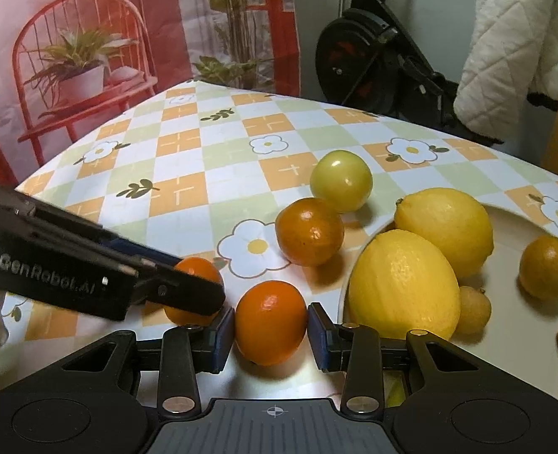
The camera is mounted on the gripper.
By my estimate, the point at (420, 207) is 0.162 meters from the camera.
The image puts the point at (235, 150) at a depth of 0.324 meters.
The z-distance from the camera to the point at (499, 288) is 0.166 meters.
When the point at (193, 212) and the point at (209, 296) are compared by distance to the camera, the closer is the point at (209, 296).
